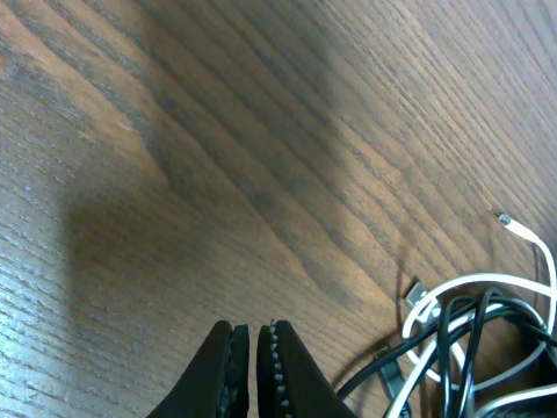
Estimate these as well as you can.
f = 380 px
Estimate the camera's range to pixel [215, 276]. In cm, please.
15 centimetres

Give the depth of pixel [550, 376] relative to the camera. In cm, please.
24 centimetres

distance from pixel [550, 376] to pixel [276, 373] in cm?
25 centimetres

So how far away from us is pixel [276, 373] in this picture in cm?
7 centimetres

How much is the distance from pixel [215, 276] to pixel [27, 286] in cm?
6 centimetres

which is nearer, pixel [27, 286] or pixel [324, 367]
Pixel [27, 286]

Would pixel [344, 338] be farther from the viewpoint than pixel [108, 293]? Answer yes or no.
Yes

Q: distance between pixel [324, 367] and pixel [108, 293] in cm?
10 centimetres

